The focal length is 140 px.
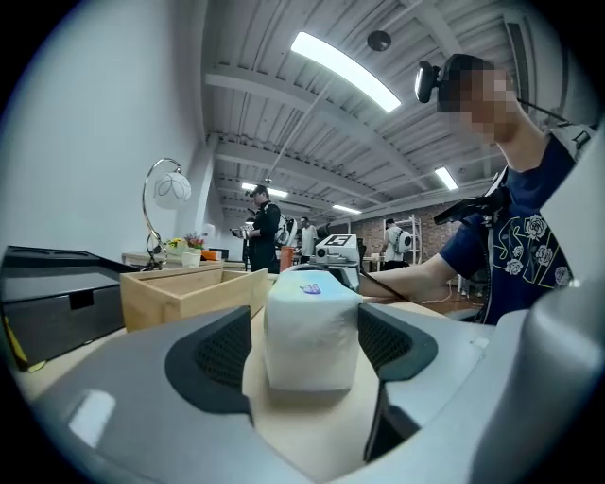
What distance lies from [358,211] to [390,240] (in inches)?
101.52

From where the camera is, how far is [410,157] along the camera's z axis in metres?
2.47

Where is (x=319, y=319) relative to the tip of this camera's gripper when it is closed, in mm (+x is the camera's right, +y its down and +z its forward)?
(2, -1, -21)

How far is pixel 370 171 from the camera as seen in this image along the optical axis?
10.855 feet

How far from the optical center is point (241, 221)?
4.70 meters

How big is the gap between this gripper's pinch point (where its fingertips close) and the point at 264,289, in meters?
0.20

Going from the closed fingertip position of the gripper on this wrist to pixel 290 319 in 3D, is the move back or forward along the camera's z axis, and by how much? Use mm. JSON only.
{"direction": "back", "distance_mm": 22}

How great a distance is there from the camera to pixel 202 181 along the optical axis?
2036 millimetres

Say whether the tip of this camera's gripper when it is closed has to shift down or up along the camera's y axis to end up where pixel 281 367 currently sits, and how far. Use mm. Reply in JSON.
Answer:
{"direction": "down", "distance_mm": 39}

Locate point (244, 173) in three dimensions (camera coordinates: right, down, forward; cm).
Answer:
(-166.8, -189.8, 364.1)

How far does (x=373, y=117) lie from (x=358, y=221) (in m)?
3.75

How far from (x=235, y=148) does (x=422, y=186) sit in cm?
472.0

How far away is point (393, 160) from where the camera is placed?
2.40 metres

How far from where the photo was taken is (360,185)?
12.913ft

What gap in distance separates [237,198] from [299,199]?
218.3 cm

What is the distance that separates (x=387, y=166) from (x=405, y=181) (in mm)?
686

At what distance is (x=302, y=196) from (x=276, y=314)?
190.61 inches

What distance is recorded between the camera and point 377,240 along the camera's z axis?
464.6 centimetres

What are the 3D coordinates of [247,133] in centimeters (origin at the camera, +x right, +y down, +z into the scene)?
(-108.4, -206.2, 226.6)

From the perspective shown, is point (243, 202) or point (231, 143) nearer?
point (231, 143)

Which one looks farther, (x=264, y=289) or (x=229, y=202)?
(x=229, y=202)

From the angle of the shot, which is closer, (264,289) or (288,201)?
(264,289)

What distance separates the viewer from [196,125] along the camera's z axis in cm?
156.3

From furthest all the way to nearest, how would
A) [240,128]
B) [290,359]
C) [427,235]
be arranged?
1. [427,235]
2. [240,128]
3. [290,359]

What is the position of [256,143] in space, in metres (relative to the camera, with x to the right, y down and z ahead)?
(-0.973, -2.027, 2.550)

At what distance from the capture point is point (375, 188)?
4.12m

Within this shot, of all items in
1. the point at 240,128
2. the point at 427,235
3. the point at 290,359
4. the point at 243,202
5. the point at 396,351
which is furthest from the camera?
the point at 243,202
